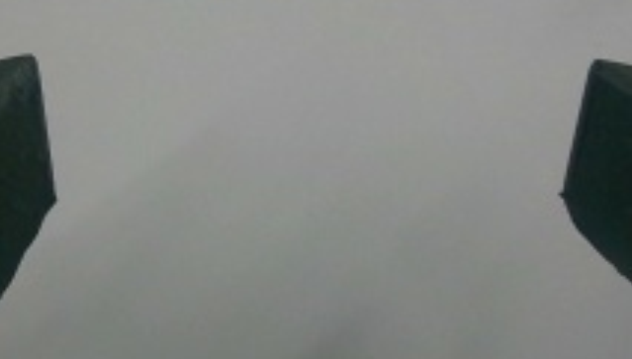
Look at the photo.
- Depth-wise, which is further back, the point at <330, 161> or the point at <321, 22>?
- The point at <321, 22>, it's more distant.
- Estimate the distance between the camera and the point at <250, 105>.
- Estimated at 18.9 cm.
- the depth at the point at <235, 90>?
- 19.2 cm or so.
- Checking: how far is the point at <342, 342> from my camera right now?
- I'd estimate 14.9 cm.
